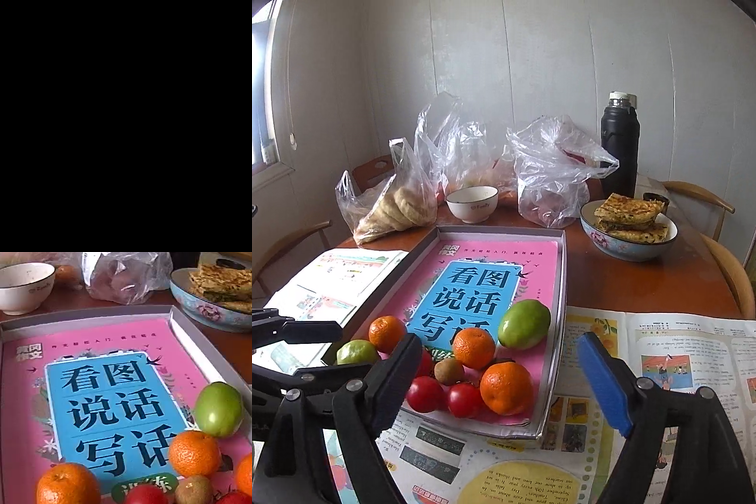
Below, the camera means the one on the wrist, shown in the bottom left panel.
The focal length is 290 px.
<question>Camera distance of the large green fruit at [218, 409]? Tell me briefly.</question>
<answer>Roughly 0.226 meters.</answer>
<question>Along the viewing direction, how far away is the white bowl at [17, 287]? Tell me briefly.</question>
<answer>Estimated at 0.373 meters.</answer>
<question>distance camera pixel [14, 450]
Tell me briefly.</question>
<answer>0.220 meters.</answer>
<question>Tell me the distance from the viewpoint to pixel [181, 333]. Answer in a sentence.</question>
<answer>Its depth is about 0.365 meters.</answer>
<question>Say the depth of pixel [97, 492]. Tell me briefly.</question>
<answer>Somewhere near 0.172 meters.</answer>
